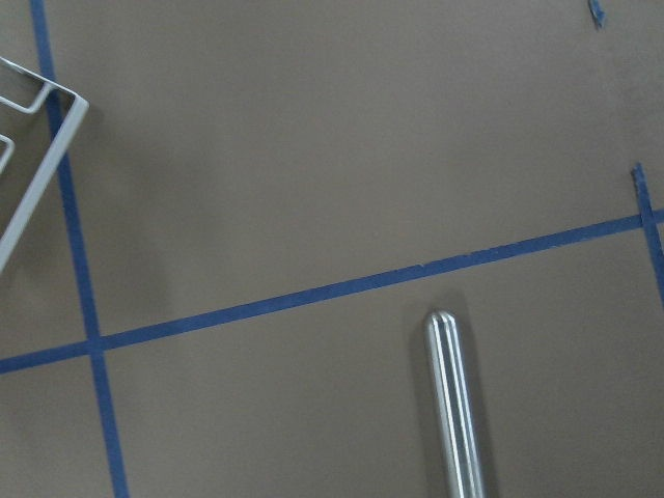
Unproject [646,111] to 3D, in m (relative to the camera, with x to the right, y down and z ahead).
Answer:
(0.194, -0.087, 0.297)

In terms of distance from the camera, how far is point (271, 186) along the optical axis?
28.6 cm

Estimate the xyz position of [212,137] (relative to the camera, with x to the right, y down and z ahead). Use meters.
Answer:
(-0.071, -0.067, 0.284)

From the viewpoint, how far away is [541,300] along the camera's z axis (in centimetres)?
29.5

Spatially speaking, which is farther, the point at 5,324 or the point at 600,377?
the point at 600,377

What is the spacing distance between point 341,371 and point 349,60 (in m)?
0.182

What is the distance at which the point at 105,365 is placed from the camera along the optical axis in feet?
0.911

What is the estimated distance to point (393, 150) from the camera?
11.21 inches

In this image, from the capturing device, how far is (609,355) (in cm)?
29.8

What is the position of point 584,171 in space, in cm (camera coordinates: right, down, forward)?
(15.4, -4.9, 29.5)

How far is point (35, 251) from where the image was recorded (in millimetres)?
278

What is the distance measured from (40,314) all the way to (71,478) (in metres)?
0.096

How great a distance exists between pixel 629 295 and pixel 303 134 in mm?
223

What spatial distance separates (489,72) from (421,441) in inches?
8.77

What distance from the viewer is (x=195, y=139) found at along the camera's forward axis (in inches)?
11.18

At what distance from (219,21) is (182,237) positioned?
12.7 centimetres

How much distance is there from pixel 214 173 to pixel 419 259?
0.132m

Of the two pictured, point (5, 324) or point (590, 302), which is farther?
point (590, 302)

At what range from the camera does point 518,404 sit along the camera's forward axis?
0.966 ft

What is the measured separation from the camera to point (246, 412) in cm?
28.2
